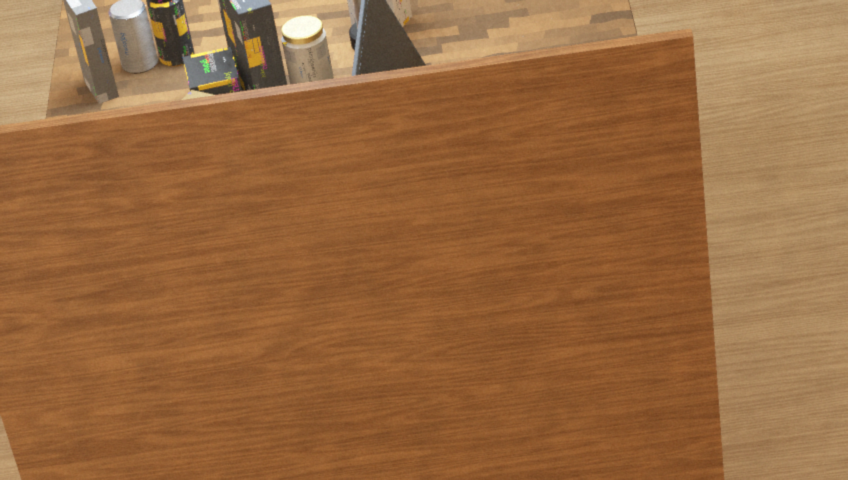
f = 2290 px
* **the can seen at [133, 36] camera range:** 13.3ft
* **true distance the jar seen at [306, 50] to the can seen at [133, 36]:** 1.2ft
* **camera-nearest of the box seen at [91, 49] and the surface at [47, 37]:** the box seen at [91, 49]
